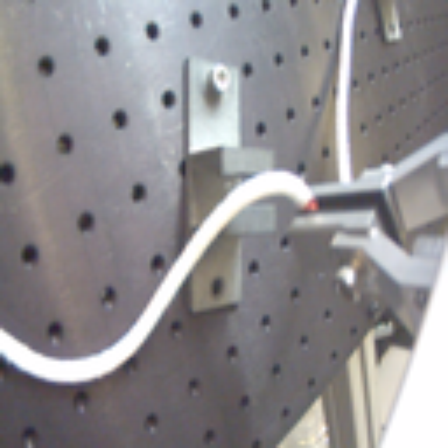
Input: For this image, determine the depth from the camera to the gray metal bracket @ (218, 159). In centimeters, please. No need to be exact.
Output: 14 cm
